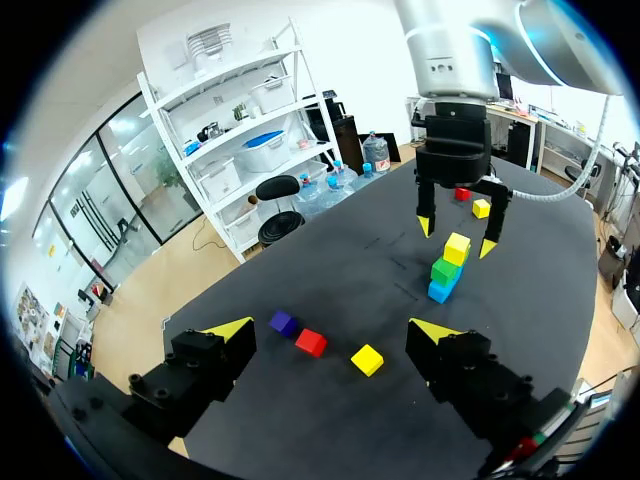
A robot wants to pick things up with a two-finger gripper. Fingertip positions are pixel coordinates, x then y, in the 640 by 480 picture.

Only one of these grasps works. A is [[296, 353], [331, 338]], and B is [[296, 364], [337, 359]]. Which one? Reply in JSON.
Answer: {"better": "A", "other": "slips"}

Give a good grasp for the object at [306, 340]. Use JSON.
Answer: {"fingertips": [[294, 349], [334, 341]]}

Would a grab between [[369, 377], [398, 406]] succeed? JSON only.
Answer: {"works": false, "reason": "finger_hits_object"}

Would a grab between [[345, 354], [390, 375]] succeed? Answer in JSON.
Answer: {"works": true}

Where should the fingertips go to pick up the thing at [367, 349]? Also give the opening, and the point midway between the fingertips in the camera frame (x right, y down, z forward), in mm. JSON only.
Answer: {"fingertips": [[354, 375], [382, 349]], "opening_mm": 53, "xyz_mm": [52, 161, 252]}

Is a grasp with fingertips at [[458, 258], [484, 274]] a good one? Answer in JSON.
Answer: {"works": false, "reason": "finger_hits_object"}

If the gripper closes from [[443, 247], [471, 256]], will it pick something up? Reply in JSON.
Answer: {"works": true}

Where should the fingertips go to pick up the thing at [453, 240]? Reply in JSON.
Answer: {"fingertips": [[434, 255], [465, 272]]}

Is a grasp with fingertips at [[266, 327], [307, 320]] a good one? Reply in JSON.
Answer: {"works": true}

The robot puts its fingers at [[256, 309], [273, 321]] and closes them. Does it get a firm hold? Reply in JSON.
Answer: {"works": false, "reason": "misses"}

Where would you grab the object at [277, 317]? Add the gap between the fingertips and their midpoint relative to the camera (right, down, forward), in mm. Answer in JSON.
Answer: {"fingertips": [[283, 343], [290, 312]], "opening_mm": 59, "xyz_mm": [-71, 137, 326]}

